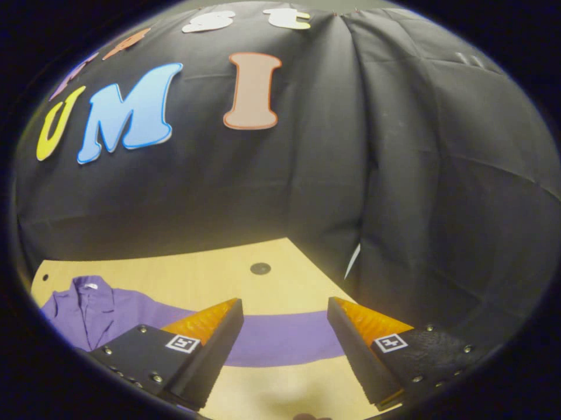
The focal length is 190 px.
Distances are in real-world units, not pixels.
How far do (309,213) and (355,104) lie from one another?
14.29 inches

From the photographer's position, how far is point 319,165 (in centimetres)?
46.5

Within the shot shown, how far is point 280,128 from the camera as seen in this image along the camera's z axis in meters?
0.398

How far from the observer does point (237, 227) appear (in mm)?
511

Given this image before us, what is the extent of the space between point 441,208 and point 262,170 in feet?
1.620

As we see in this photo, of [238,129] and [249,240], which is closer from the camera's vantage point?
[238,129]

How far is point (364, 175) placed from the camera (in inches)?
19.09

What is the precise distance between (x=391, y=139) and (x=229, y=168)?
448mm

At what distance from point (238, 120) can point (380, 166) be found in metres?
0.383

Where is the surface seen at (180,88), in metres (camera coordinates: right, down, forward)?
(-0.229, -0.311, 0.290)

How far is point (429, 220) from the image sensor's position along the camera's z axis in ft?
1.262

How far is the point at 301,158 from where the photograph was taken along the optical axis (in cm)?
45.5

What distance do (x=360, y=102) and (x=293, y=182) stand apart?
305 millimetres

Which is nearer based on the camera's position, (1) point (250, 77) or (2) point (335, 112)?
(1) point (250, 77)

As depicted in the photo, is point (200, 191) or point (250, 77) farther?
point (200, 191)

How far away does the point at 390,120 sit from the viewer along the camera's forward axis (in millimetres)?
412

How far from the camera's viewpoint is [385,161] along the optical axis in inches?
16.95

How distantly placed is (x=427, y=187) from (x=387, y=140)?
0.598 ft

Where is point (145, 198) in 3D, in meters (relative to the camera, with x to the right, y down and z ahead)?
(-0.389, -0.040, 0.434)

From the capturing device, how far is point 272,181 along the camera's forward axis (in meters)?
0.476

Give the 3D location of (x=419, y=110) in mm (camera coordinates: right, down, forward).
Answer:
(427, -360, 379)
